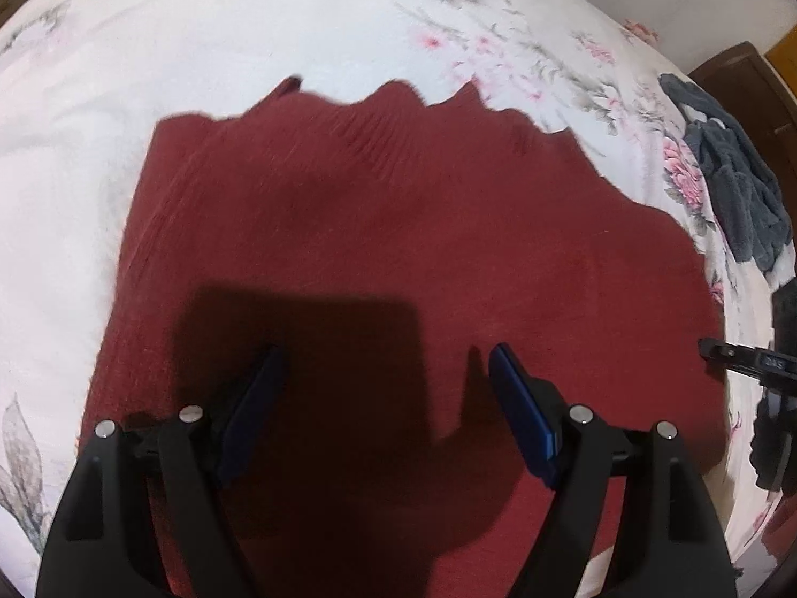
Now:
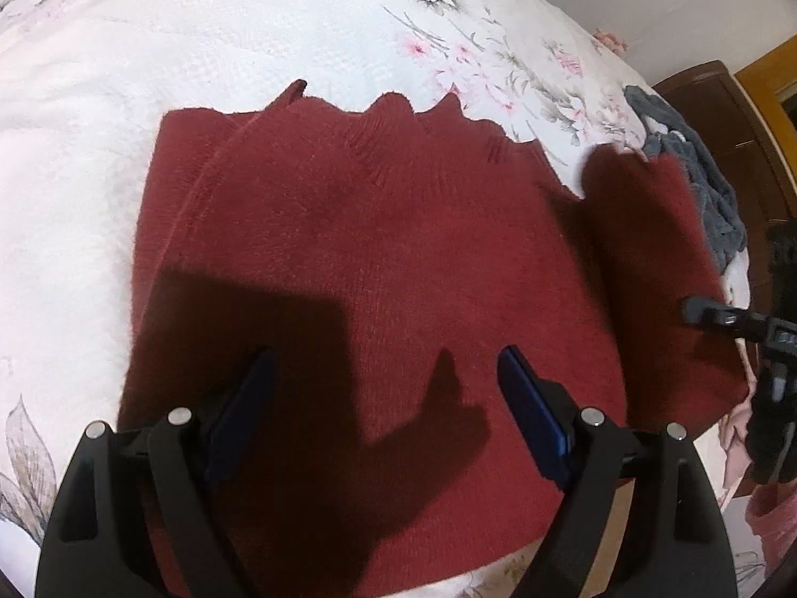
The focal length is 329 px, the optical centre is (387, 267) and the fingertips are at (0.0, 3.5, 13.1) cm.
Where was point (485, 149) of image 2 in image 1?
[510, 140]
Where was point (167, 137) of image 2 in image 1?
[156, 145]
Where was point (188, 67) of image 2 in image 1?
[189, 77]
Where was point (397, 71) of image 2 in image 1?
[409, 65]
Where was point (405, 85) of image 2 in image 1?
[419, 78]
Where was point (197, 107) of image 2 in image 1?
[185, 113]
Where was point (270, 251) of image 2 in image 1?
[249, 253]
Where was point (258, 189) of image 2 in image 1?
[235, 189]
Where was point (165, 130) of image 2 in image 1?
[155, 138]
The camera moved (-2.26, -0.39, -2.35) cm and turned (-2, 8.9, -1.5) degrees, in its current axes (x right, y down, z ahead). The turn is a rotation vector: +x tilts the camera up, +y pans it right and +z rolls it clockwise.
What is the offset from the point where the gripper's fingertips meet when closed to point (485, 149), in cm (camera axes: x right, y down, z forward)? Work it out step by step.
In image 1: (510, 140)
Lens distortion: too large to triangulate
Depth ≈ 26.3 cm
Right of the camera ≈ 8.5 cm
Down from the camera ≈ -10.2 cm
From the fingertips = (right, down, depth) - fingertips = (8.5, -10.2, 26.3) - (0.0, 3.5, 13.1) = (8.5, -13.7, 13.2) cm
Between the fingers? no
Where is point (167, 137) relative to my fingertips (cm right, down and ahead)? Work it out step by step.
In image 1: (156, 145)
Lens distortion: too large to triangulate
Depth ≈ 13.7 cm
Right of the camera ≈ -11.8 cm
Down from the camera ≈ -7.0 cm
From the fingertips = (right, down, depth) - fingertips = (-11.8, -7.0, 13.7) - (0.0, 3.5, 13.1) = (-11.8, -10.5, 0.6) cm
Between the fingers? no
